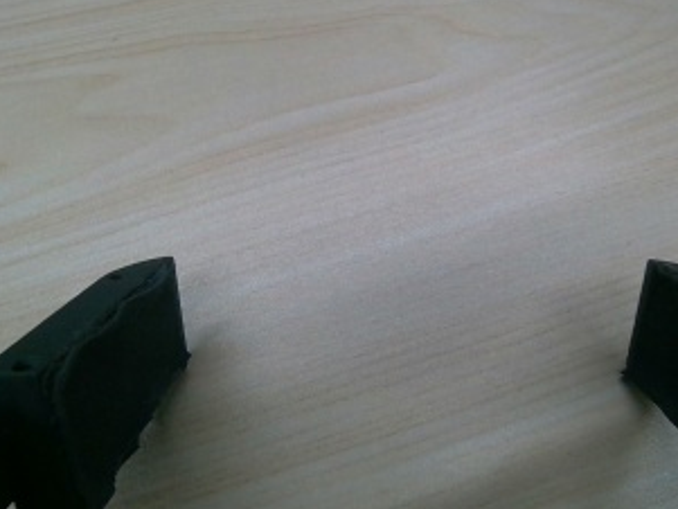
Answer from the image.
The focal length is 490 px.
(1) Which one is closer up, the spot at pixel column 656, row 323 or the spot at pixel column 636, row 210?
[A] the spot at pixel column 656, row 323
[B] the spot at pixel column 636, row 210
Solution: A
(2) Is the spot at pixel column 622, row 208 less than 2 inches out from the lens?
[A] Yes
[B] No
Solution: B
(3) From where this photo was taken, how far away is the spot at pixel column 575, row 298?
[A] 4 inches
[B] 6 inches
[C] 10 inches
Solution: A
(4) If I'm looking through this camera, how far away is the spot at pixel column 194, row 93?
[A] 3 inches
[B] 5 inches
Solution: B
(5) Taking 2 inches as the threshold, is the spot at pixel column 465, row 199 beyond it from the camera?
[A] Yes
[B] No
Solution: A
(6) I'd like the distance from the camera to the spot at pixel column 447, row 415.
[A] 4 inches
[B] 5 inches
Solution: A
